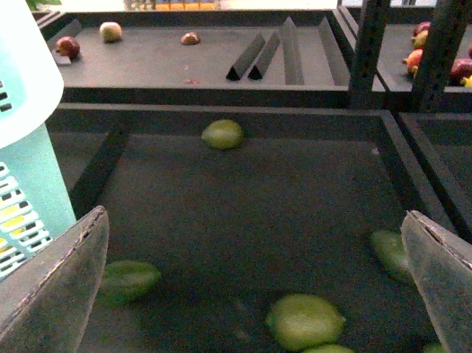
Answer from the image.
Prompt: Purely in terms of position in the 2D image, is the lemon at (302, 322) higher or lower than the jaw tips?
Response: lower

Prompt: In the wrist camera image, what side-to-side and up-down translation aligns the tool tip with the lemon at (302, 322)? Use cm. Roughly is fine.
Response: right: 8 / down: 33

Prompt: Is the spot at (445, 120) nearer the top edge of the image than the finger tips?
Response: yes

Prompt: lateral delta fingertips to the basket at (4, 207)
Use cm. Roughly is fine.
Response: left: 16

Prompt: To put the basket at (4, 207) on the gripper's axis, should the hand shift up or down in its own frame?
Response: down

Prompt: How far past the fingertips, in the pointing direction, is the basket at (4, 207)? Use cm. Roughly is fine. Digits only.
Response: 11

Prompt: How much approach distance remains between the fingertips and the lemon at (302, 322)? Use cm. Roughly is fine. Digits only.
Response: 19

